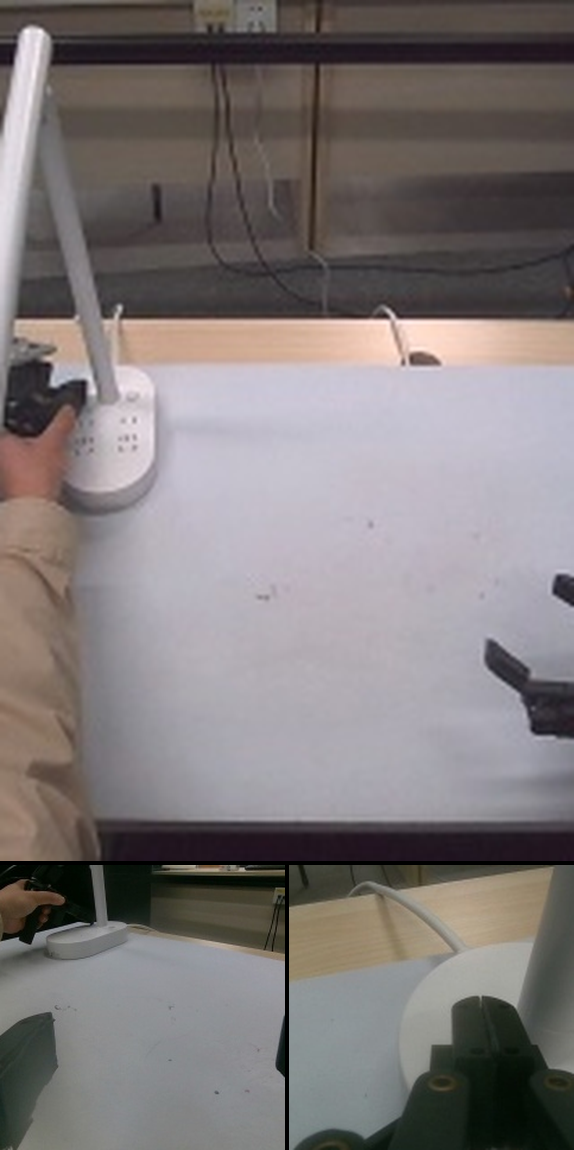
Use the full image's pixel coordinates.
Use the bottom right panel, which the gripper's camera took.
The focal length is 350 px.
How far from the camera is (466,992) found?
0.134 meters

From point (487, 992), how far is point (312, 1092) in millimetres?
79

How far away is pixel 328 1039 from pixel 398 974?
0.160ft

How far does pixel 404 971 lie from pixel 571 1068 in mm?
100

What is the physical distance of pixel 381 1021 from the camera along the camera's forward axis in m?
0.162

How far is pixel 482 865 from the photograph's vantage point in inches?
58.07

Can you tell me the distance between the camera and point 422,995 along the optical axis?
133mm

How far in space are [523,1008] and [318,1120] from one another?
0.087m

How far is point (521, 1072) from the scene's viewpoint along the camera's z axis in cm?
7.3

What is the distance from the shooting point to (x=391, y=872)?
142.8 cm

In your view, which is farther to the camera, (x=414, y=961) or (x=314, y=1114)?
(x=414, y=961)

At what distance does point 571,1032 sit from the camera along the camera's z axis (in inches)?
4.15

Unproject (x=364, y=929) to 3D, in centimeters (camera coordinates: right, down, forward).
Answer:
(-4.6, -5.4, 24.2)

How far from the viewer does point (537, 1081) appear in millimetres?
66

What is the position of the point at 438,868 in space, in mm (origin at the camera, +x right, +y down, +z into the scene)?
(32, -575, 1453)

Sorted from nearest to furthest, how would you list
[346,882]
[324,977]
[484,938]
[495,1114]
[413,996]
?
[495,1114]
[413,996]
[324,977]
[484,938]
[346,882]

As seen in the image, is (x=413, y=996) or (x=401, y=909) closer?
(x=413, y=996)
